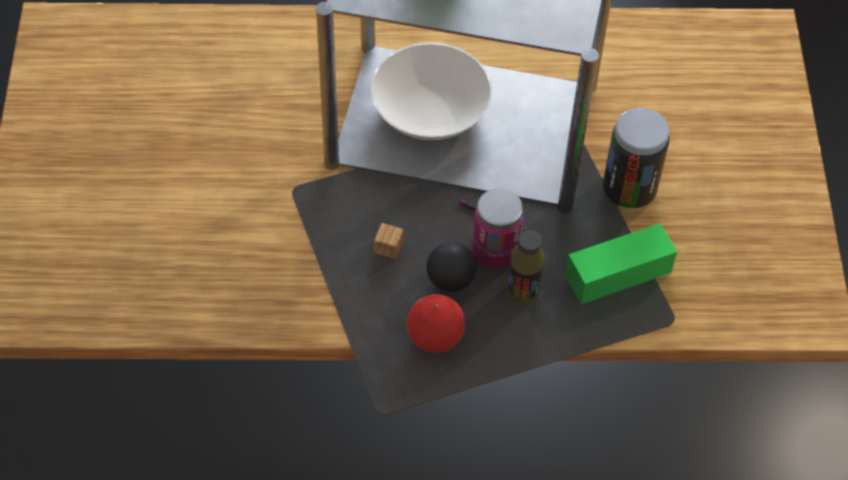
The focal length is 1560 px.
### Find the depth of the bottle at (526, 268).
approx. 6.6 feet

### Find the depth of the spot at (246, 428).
approx. 9.7 feet

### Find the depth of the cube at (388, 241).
approx. 6.8 feet

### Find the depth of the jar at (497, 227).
approx. 6.6 feet

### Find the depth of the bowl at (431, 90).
approx. 7.4 feet

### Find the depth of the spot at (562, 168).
approx. 7.2 feet

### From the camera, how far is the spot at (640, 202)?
approx. 7.1 feet

